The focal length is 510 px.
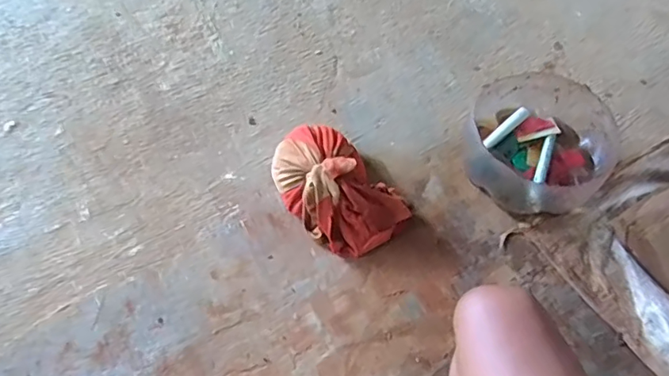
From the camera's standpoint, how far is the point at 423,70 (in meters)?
1.044

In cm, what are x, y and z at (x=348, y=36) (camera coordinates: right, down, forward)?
(3.0, -32.5, 109.3)

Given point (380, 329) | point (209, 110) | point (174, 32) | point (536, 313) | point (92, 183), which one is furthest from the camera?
point (174, 32)

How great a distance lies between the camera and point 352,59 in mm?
1059

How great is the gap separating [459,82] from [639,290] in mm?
492

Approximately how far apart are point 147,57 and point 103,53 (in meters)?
0.095

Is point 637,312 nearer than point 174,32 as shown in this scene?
Yes

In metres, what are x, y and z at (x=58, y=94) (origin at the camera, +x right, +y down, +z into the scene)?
(-0.546, -0.184, 1.002)

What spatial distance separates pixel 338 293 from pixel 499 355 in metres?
0.322

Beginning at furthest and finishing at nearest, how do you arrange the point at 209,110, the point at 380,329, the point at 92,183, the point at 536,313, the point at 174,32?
the point at 174,32
the point at 209,110
the point at 92,183
the point at 380,329
the point at 536,313

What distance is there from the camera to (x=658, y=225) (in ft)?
2.369

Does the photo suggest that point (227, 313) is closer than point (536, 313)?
No

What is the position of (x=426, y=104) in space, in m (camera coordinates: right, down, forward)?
(0.182, -0.165, 1.002)

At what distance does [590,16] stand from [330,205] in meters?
0.760

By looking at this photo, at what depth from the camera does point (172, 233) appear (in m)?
0.850

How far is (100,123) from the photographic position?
0.965m

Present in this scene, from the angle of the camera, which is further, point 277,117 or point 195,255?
point 277,117

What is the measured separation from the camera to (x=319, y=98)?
1.004 metres

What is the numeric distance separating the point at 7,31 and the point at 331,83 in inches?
27.85

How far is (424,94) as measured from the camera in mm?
1012

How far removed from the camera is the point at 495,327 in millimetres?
539

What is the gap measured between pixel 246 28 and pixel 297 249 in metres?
0.538

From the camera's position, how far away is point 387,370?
74.0 centimetres
